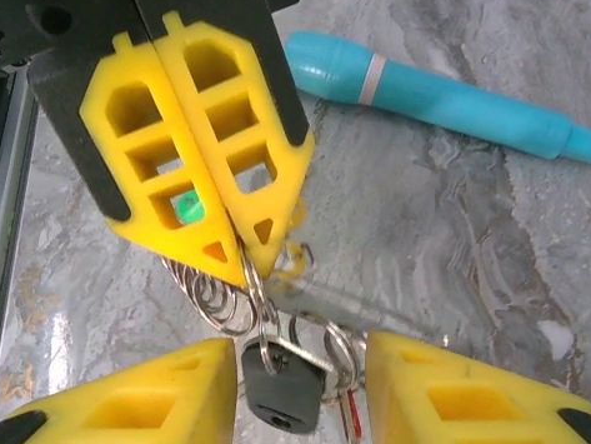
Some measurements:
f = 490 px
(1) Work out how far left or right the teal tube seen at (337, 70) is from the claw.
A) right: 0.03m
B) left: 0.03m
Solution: A)
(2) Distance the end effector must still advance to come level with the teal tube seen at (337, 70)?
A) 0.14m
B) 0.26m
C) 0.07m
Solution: B)
